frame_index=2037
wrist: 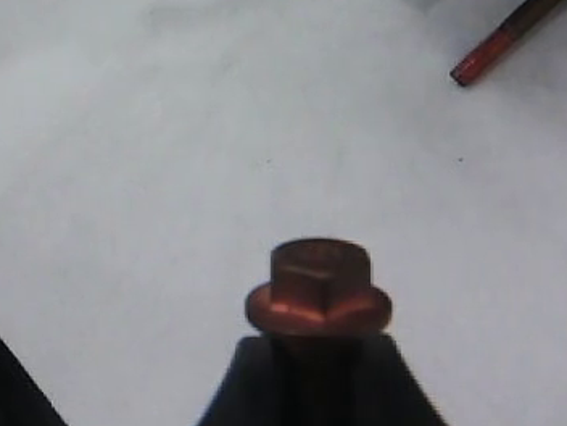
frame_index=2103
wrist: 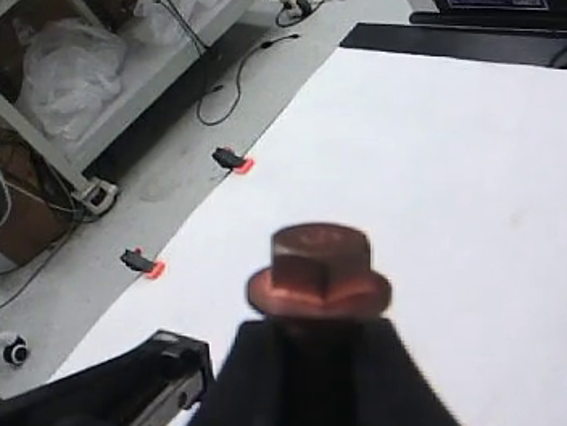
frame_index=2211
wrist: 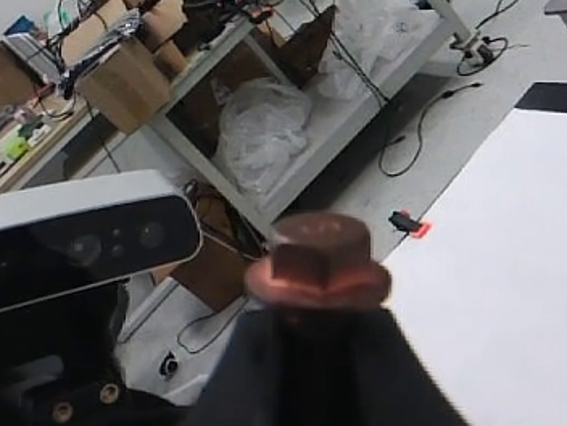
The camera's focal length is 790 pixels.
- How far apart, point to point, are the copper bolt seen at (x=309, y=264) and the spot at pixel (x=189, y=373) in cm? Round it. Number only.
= 244
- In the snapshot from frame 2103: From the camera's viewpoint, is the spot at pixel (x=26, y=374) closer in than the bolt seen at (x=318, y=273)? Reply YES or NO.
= NO
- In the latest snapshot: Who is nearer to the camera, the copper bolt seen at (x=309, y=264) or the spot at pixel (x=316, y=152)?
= copper bolt seen at (x=309, y=264)
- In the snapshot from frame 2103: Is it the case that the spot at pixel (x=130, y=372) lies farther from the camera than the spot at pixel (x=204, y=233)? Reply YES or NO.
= NO
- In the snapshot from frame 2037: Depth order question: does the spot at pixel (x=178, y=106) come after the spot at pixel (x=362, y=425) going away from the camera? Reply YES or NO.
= YES
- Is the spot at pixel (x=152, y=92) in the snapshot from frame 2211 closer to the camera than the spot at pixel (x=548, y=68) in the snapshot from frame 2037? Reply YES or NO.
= NO
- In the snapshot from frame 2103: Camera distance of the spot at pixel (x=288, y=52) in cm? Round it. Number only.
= 269
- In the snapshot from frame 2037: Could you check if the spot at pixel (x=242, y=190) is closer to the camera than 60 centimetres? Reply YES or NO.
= YES
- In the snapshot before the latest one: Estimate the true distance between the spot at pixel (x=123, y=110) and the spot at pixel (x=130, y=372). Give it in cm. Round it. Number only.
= 253
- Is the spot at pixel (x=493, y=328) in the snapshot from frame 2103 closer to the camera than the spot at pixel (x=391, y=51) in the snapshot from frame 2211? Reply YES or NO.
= YES
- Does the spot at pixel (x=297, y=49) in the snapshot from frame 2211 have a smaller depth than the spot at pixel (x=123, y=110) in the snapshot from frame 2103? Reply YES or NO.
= NO
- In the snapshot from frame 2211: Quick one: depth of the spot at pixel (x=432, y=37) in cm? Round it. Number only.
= 282
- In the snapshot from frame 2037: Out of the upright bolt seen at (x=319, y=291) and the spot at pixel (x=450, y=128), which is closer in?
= upright bolt seen at (x=319, y=291)
